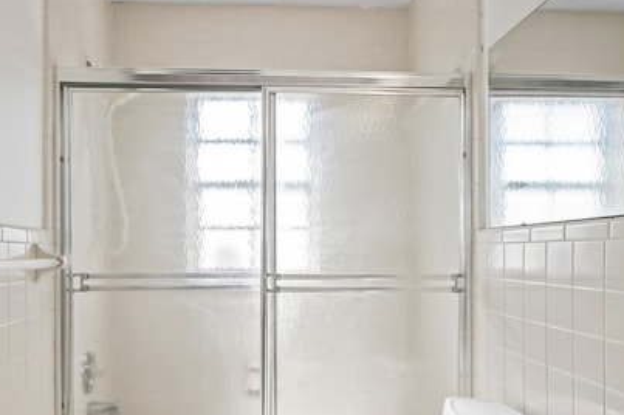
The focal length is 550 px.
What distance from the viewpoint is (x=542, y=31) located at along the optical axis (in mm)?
1537

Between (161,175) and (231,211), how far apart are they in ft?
0.90

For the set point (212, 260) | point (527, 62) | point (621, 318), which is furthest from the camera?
point (212, 260)

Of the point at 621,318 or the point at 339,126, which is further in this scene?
the point at 339,126

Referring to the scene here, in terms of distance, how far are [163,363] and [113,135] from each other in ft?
2.70

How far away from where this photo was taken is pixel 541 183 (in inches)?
59.7

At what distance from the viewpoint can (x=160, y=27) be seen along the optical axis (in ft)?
8.64

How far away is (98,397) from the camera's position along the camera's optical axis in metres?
1.84

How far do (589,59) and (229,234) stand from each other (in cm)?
118

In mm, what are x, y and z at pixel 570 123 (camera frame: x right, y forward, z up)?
(622, 1394, 200)

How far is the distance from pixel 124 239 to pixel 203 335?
0.44m

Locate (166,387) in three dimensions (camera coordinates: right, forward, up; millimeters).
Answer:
(-516, 1860, -639)

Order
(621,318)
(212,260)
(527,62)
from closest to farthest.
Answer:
(621,318) → (527,62) → (212,260)

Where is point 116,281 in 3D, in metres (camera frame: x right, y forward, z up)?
(-0.69, 1.86, -0.26)

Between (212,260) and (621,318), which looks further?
(212,260)

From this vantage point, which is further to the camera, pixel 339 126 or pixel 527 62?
pixel 339 126

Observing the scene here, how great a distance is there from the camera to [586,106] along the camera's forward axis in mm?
1344

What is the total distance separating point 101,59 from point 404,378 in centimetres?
184

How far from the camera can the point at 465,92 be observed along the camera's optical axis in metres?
2.04

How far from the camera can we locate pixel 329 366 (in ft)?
6.31

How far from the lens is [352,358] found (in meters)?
1.93

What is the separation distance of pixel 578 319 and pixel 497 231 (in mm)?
500

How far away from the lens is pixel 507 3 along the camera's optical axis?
5.86 ft
